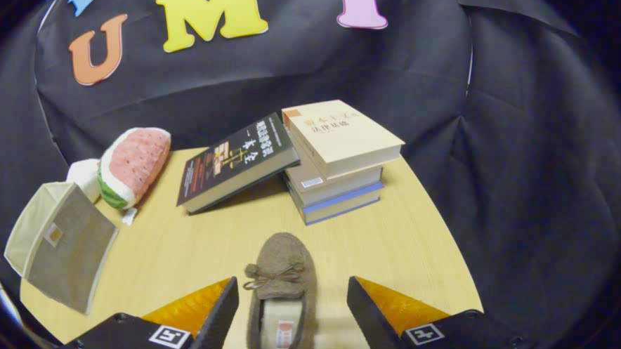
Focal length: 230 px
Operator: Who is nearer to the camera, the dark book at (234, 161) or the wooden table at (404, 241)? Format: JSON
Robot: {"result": "wooden table"}
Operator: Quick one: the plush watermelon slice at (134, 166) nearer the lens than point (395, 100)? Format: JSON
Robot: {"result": true}
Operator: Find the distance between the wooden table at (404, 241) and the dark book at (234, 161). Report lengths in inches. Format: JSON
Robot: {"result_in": 14.2}
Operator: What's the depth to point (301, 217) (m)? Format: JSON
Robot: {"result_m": 0.418}
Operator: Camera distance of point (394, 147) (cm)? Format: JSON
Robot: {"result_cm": 38.4}
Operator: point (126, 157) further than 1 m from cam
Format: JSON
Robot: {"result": false}
